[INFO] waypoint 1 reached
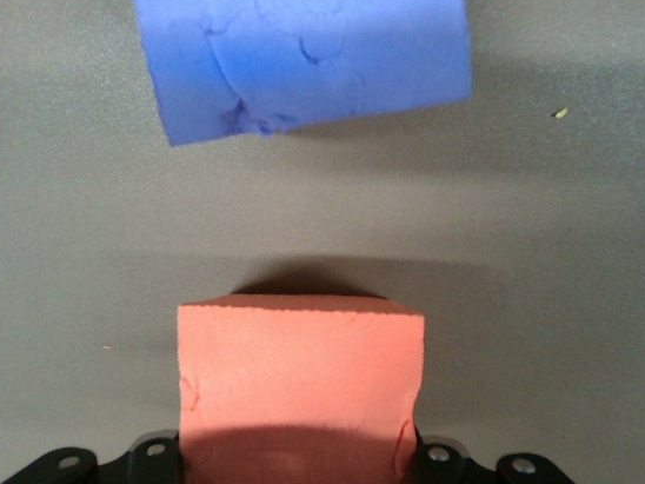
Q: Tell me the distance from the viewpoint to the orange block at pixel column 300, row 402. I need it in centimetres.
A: approximately 11.6 cm
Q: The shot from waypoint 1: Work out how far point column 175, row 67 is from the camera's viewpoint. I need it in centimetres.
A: approximately 8.8 cm
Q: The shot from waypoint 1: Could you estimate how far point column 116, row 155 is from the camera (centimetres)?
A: approximately 15.8 cm
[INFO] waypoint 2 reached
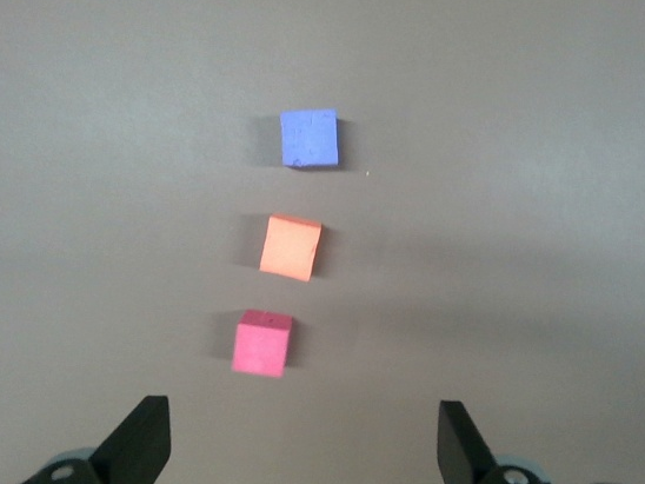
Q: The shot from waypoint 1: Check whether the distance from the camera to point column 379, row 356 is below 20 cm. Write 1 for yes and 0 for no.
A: 1
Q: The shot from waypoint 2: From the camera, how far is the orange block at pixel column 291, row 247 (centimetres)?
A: approximately 52.9 cm
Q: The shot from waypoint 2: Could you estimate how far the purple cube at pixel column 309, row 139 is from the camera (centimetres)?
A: approximately 50.8 cm
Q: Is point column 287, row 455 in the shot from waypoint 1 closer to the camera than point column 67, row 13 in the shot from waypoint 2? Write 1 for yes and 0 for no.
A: 1
